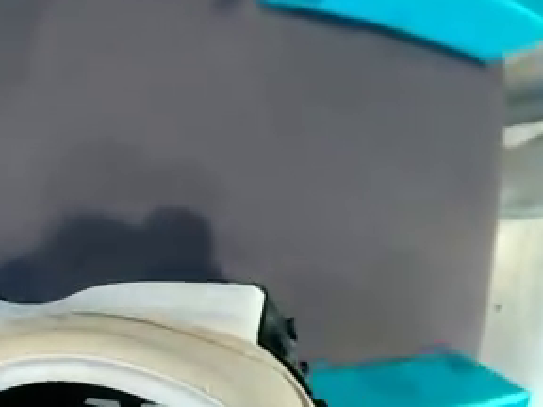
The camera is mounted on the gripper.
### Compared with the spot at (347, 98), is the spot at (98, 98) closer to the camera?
Yes.

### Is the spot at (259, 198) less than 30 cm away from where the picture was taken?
No.

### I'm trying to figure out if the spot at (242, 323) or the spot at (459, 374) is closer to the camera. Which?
spot at (242, 323)

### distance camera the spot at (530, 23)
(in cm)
32.1

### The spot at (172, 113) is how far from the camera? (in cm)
37.9

